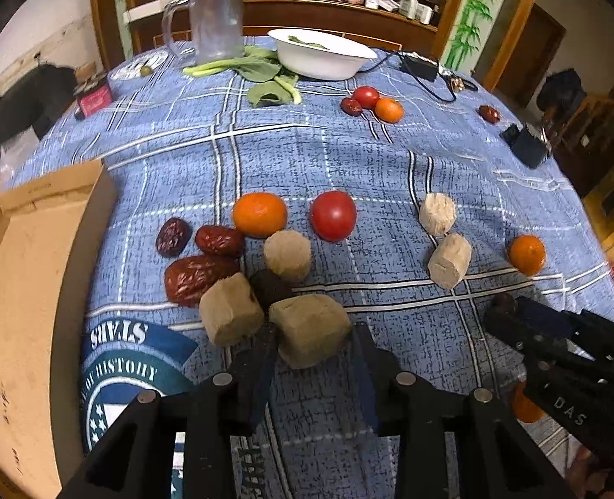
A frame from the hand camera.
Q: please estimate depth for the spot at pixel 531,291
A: 15.3 cm.
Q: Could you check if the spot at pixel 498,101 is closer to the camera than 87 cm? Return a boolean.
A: True
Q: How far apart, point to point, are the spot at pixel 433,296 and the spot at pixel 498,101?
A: 56.1 cm.
